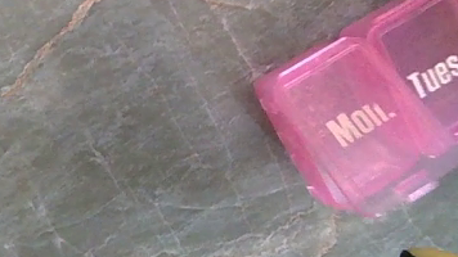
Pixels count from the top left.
Q: Hey, how wide's the translucent pink box at x=368, y=149?
A: 0.036 meters.
